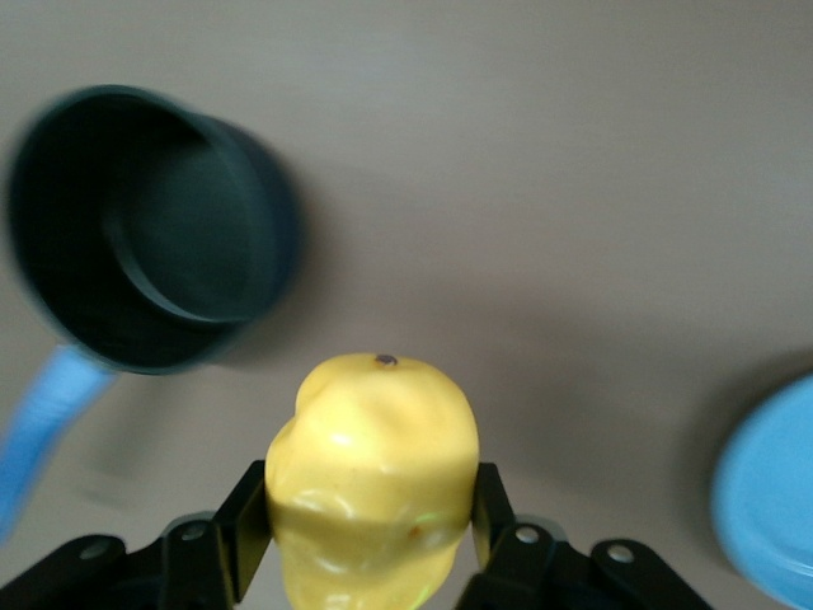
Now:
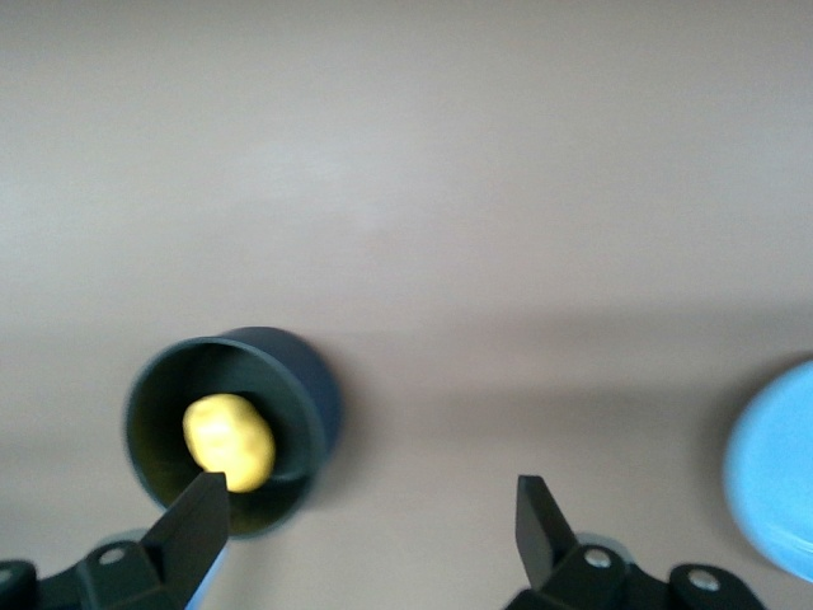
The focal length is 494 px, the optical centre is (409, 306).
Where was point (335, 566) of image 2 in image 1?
[239, 434]
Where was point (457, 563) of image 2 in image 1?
hidden
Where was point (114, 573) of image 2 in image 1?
on the gripper
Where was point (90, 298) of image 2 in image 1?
out of view
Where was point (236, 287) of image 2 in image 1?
[205, 59]
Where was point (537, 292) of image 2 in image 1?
[581, 181]
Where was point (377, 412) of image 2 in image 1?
[339, 271]
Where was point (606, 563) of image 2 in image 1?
on the gripper
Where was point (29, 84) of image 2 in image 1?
out of view
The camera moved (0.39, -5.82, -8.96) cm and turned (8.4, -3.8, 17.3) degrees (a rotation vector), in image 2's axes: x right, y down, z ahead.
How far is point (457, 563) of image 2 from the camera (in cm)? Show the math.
Match in image 1: hidden, so can't triangulate
Depth ≈ 46.7 cm
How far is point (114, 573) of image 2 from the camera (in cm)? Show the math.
Match in image 1: it moves with the camera, so can't triangulate
Depth ≈ 10.0 cm
